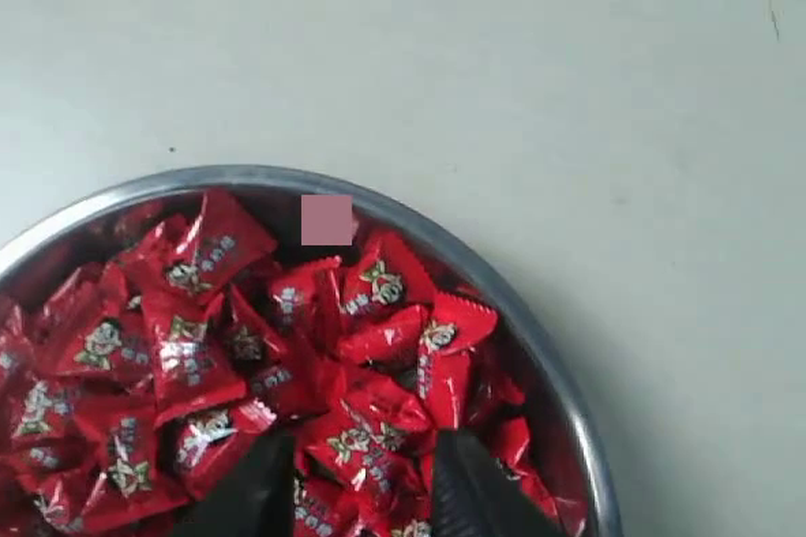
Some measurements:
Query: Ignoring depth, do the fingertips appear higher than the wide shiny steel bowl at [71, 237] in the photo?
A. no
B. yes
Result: A.
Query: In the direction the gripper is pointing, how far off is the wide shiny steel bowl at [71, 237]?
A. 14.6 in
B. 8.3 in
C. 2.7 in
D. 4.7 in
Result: D.
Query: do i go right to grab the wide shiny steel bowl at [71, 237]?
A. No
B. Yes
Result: A.
